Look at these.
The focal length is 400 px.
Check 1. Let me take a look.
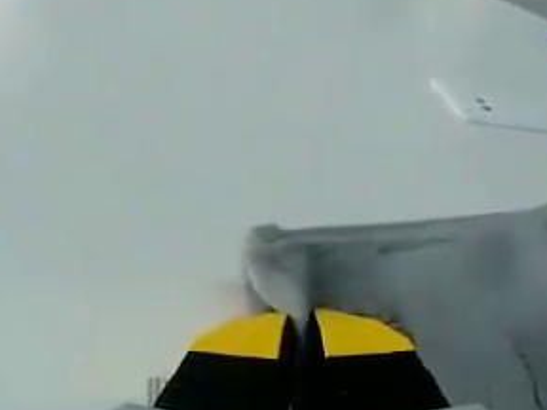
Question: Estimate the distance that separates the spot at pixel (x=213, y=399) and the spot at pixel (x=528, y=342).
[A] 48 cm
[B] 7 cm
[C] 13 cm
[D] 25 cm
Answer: C

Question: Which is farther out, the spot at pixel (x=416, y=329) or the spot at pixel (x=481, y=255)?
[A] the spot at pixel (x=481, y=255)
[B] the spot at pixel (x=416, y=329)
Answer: A

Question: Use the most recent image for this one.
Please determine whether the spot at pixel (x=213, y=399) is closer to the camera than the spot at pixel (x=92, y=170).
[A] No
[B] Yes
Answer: B

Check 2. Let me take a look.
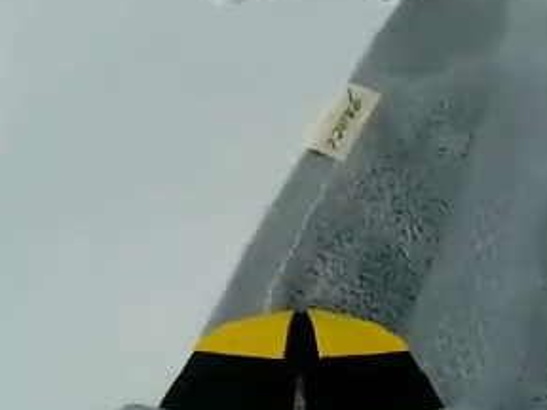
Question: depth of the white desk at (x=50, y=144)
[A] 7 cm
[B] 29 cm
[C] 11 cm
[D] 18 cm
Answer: D

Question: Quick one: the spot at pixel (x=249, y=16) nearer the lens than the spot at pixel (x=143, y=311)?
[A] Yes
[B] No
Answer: B

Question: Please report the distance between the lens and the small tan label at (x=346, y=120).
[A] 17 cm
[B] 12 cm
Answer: A

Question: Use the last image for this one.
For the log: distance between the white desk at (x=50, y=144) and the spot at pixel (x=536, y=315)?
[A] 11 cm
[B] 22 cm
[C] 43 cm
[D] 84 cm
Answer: B

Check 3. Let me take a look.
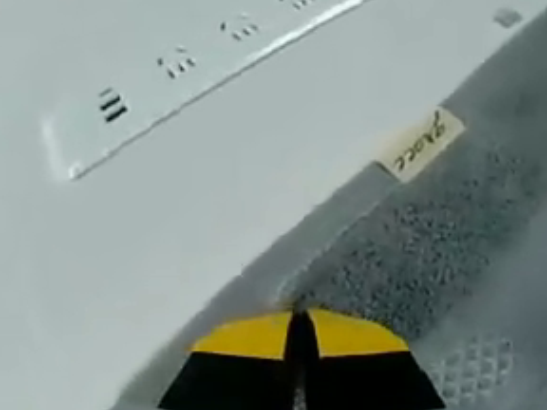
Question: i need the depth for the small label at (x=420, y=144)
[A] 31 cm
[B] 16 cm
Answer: B

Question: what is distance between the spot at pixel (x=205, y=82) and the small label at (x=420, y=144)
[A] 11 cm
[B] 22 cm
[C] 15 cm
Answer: A

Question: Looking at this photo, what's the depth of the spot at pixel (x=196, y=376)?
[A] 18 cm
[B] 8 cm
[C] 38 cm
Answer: B

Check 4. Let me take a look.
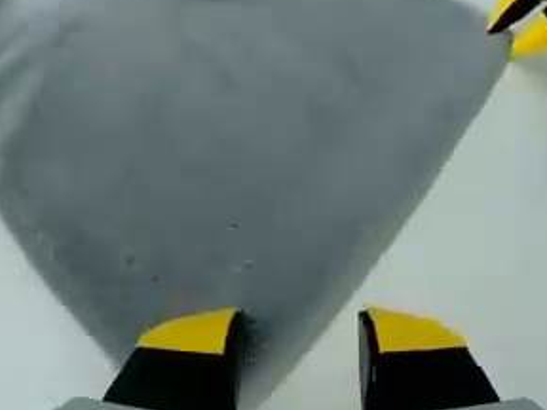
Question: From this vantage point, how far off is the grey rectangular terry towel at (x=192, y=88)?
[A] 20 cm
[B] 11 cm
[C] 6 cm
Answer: A

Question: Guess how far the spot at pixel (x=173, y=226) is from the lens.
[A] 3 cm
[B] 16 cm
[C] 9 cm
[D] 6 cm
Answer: B

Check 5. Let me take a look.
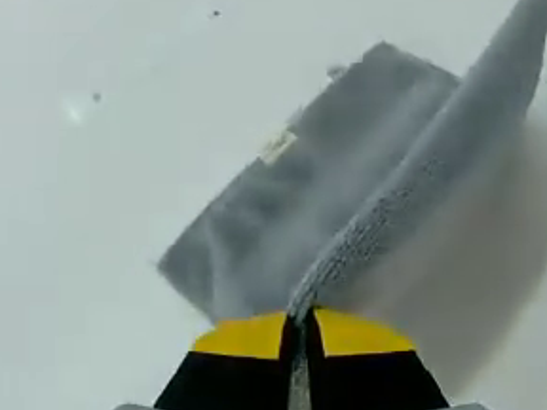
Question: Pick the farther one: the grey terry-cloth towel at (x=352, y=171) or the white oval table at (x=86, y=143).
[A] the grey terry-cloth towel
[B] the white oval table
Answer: B

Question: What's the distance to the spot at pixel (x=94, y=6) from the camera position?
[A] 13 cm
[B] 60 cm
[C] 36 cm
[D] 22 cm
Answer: B

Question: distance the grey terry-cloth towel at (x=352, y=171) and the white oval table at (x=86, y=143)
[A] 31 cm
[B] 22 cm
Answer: A

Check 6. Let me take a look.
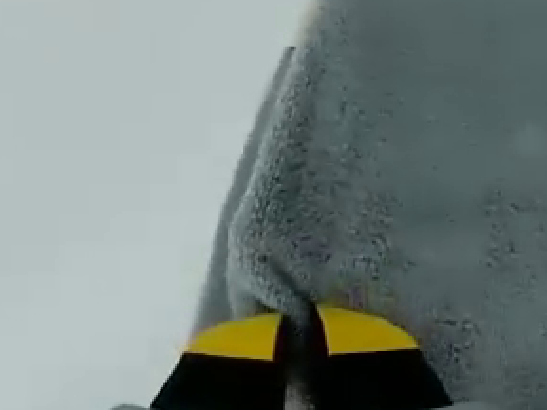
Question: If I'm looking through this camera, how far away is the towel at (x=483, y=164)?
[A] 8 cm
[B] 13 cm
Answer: B

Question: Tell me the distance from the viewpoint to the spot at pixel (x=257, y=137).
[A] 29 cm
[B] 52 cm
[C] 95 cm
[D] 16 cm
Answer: D

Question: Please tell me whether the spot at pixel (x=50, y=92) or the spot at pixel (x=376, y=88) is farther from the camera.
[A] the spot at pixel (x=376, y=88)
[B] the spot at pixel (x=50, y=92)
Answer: B

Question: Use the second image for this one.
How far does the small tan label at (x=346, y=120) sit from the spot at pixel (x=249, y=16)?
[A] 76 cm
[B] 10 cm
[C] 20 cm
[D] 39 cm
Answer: B

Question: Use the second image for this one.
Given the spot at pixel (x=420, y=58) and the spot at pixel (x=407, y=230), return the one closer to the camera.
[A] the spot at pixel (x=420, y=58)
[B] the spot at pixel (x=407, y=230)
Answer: B

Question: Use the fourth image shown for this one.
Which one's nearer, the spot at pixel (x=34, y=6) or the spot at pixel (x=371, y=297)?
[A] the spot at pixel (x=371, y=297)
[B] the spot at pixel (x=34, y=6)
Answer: A

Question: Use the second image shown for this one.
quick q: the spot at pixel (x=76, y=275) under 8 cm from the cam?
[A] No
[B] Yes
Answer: A

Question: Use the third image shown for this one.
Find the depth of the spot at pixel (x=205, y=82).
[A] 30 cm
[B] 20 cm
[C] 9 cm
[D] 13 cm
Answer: B

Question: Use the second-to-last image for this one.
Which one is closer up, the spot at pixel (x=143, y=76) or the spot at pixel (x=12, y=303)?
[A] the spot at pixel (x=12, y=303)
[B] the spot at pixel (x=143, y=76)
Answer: A

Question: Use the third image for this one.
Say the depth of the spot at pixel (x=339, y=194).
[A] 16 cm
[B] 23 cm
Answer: A

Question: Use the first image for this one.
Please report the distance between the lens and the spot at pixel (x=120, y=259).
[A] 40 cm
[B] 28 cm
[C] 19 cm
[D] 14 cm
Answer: D

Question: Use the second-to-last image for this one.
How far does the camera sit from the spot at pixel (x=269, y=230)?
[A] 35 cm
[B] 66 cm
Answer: A

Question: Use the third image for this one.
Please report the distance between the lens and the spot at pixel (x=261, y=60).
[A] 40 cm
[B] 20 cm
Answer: B

